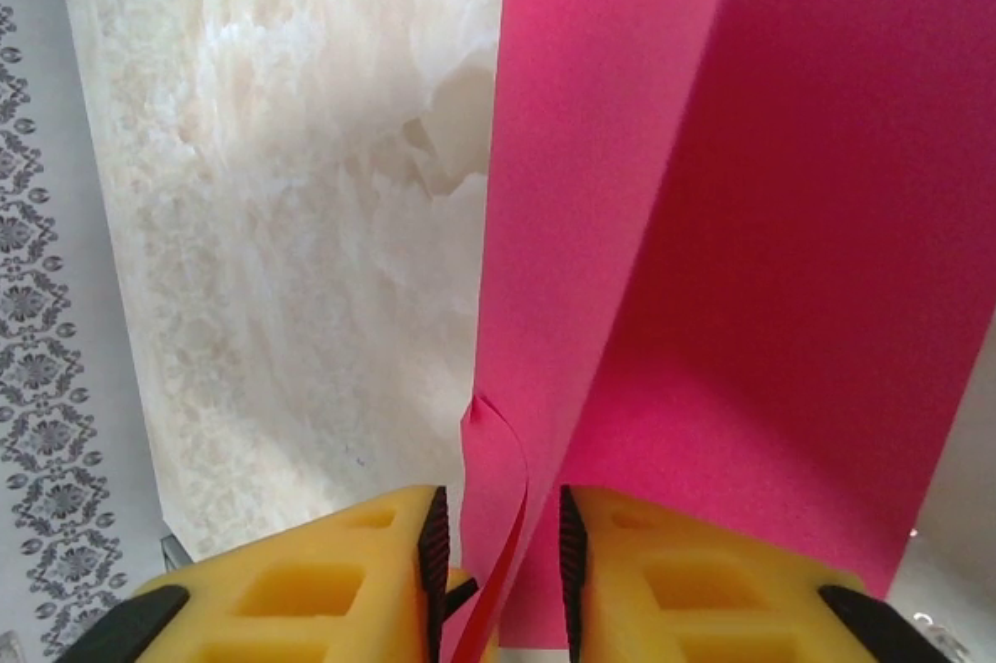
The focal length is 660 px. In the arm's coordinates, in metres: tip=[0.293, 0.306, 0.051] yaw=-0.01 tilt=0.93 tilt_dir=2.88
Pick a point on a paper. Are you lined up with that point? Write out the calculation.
Paper: pixel (803, 277)
Going straight down, the gripper lands at: (652, 445)
Error right in the picture ~ 0.022 m
Error up in the picture ~ 0.034 m
Picture right, in the arm's axes = (cos(yaw), sin(yaw)) = (cos(-0.01), sin(-0.01)) = (1.000, -0.010)
Picture up, in the arm's axes = (-sin(yaw), cos(yaw)) = (0.010, 1.000)
Move = error right * picture right + error up * picture up = 0.022 * (1.000, -0.010) + 0.034 * (0.010, 1.000) = (0.022, 0.034) m
Target = tip + move = (0.293, 0.306) + (0.022, 0.034) = (0.315, 0.340) m
Distance to move = sqrt(0.022**2 + 0.034**2) = 0.040 m
Lined up (within 0.02 m)? 0.040 >= 0.02, so no
